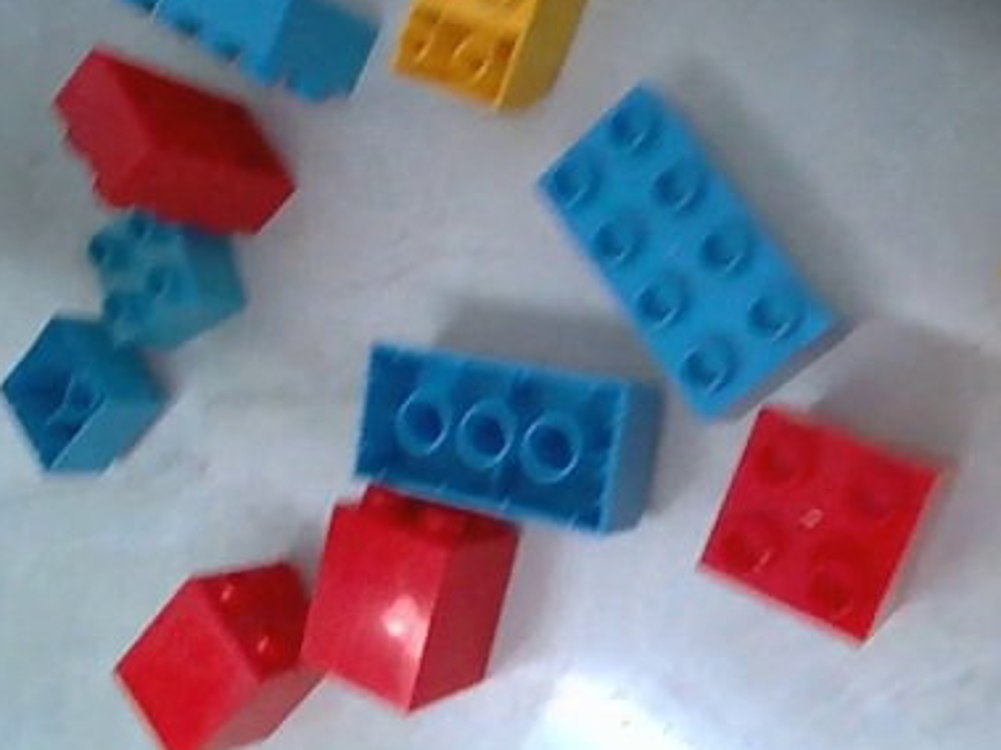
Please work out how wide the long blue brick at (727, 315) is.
roughly 3.1 centimetres
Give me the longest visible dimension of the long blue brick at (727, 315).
roughly 6.5 centimetres
